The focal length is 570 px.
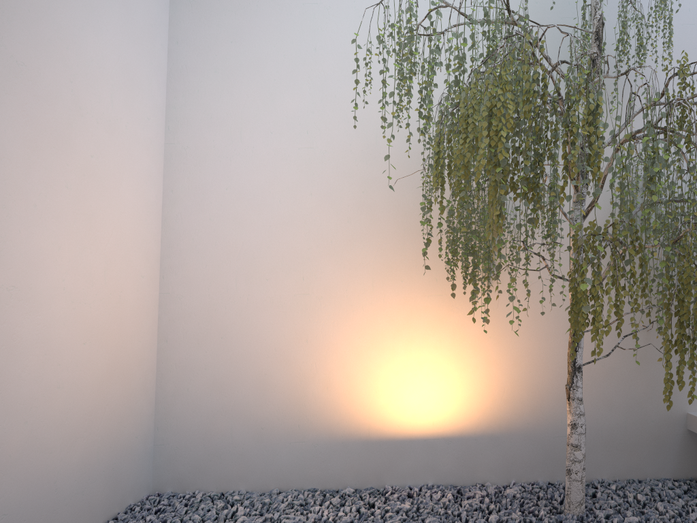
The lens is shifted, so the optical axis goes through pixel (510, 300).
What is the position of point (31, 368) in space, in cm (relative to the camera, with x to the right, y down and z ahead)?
(-194, 28, 233)

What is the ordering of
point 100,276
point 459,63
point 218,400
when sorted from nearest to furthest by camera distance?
point 459,63, point 100,276, point 218,400

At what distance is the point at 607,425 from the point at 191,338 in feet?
8.38

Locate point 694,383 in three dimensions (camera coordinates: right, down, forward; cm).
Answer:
(70, 31, 214)

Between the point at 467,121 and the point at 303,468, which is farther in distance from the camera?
the point at 303,468

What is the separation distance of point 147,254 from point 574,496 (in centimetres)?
271

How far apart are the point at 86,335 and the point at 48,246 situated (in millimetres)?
470

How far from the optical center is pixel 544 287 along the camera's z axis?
3563mm

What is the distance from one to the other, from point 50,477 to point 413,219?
6.95ft

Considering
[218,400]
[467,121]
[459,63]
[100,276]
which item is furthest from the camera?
[218,400]

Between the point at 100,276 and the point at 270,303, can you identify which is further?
the point at 270,303

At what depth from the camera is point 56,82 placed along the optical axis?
2.44m

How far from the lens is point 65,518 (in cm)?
255

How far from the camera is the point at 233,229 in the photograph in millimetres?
3380

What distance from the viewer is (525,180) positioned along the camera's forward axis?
216 cm

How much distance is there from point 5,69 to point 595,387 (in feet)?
10.4

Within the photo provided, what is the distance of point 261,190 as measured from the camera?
3402 mm

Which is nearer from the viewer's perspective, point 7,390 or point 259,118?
point 7,390

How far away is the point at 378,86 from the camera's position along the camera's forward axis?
3487 millimetres

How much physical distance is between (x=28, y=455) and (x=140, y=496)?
974 millimetres

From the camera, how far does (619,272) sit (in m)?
2.17

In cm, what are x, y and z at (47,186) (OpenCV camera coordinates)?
(-194, -47, 239)

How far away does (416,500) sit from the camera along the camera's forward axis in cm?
321
